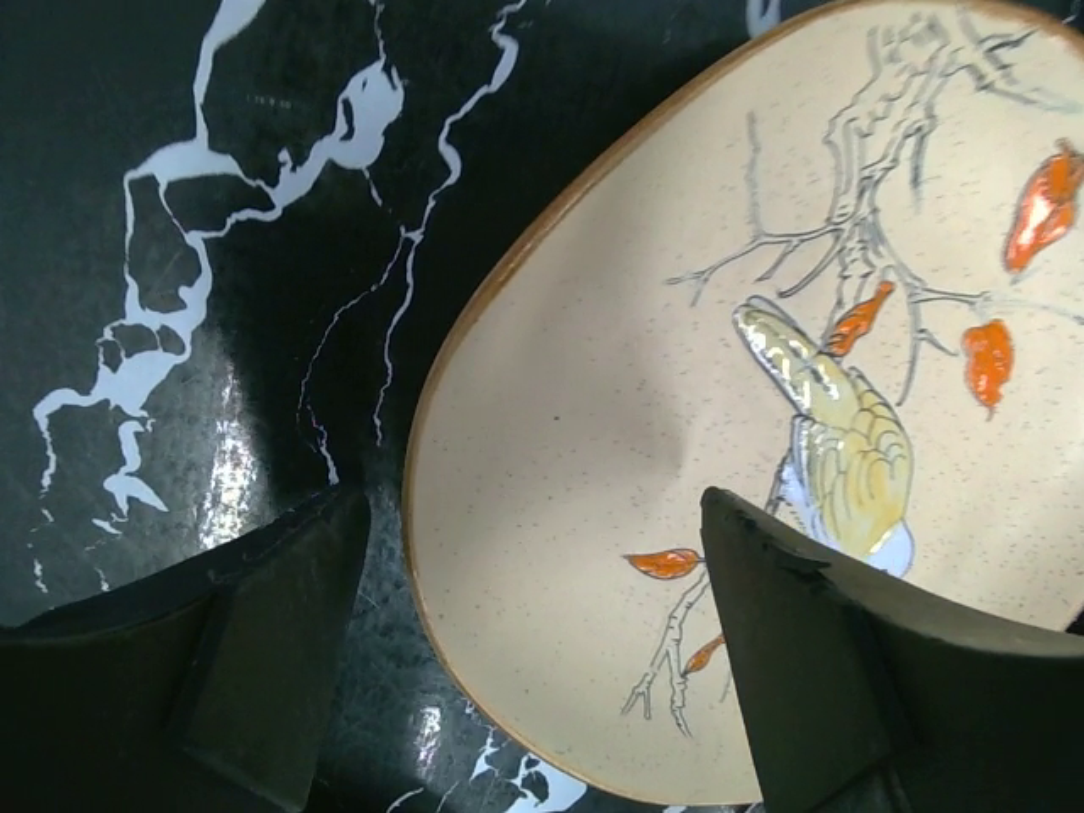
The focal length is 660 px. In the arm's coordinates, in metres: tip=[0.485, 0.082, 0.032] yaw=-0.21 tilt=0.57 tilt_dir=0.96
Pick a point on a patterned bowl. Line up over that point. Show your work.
Patterned bowl: pixel (803, 300)
Spot straight below the gripper: (535, 496)
Error right in the picture ≈ 0.066 m
Error up in the picture ≈ 0.042 m
Picture right, in the arm's axes = (cos(yaw), sin(yaw)) = (cos(-0.21), sin(-0.21)) = (0.978, -0.208)
Picture up, in the arm's axes = (-sin(yaw), cos(yaw)) = (0.208, 0.978)
Move = error right × picture right + error up × picture up = 0.066 × (0.978, -0.208) + 0.042 × (0.208, 0.978) = (0.073, 0.027) m
Target = tip + move = (0.485, 0.082) + (0.073, 0.027) = (0.558, 0.109) m
Distance to move = √(0.073² + 0.027²) = 0.078 m
Lined up already (within 0.02 m)? 0.078 ≥ 0.02, so no
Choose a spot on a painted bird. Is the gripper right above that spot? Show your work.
Painted bird: pixel (844, 470)
Spot straight below the gripper: (535, 496)
Error right in the picture ≈ 0.087 m
Error up in the picture ≈ -0.005 m (as if seen from straight overhead; perspective puts the point's pixel above the landing spot)
Picture right, in the arm's axes = (cos(yaw), sin(yaw)) = (cos(-0.21), sin(-0.21)) = (0.978, -0.208)
Picture up, in the arm's axes = (-sin(yaw), cos(yaw)) = (0.208, 0.978)
Move = error right × picture right + error up × picture up = 0.087 × (0.978, -0.208) + (-0.005) × (0.208, 0.978) = (0.084, -0.023) m
Target = tip + move = (0.485, 0.082) + (0.084, -0.023) = (0.569, 0.059) m
Distance to move = √(0.084² + (-0.023)²) = 0.087 m
Lined up (within 0.02 m)? 0.087 ≥ 0.02, so no
